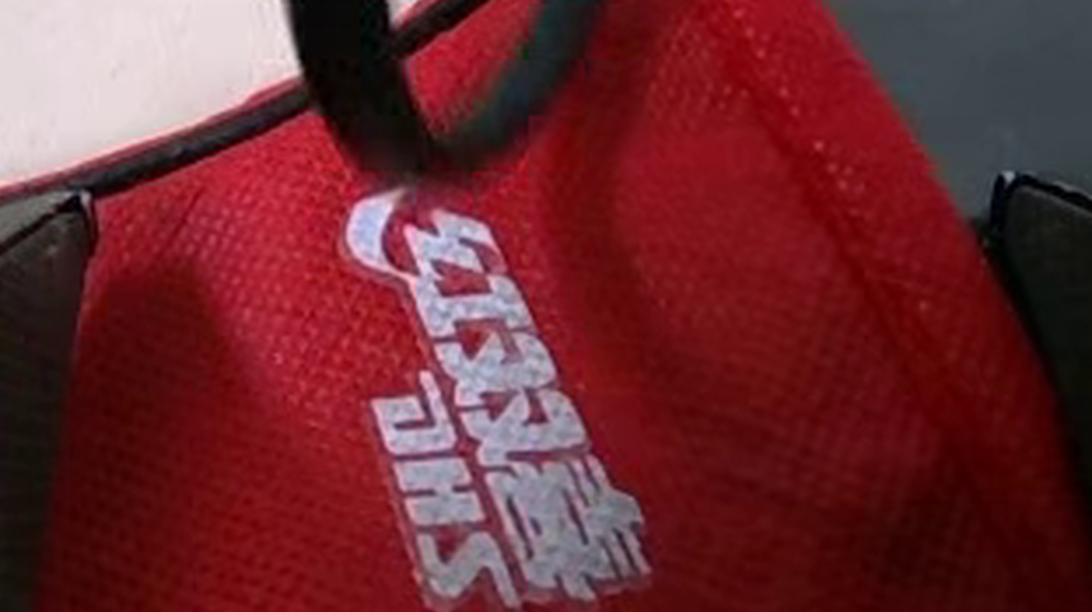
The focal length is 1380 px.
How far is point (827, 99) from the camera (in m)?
0.108
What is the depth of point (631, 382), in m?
0.096
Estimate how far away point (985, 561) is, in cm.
8.9
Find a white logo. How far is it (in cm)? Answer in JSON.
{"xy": [551, 536], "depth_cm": 9.1}
